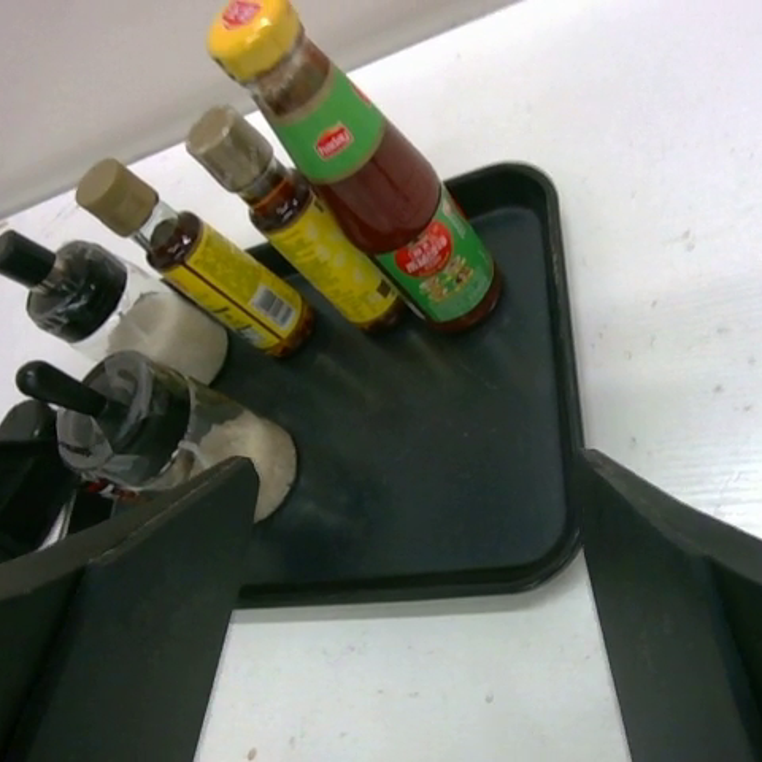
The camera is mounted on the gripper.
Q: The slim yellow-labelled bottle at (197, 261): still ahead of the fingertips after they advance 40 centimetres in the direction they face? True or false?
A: false
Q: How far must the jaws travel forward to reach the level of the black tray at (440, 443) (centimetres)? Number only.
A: 10.9
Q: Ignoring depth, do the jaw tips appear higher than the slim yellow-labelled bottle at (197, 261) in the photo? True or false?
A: false
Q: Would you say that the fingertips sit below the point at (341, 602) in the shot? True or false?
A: false
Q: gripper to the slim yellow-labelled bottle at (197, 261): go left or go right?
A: left
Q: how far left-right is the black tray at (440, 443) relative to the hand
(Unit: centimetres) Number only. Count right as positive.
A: +0.9
